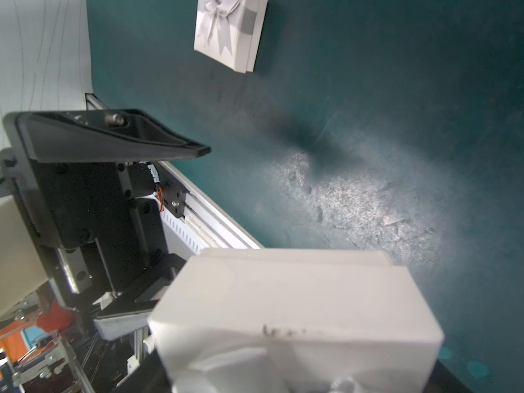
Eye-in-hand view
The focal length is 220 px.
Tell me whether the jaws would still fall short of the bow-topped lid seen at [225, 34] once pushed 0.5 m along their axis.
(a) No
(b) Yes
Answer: (a)
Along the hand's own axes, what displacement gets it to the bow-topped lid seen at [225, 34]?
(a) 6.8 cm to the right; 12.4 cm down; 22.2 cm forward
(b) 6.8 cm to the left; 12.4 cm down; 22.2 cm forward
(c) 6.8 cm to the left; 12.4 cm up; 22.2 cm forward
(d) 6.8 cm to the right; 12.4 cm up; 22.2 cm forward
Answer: (c)
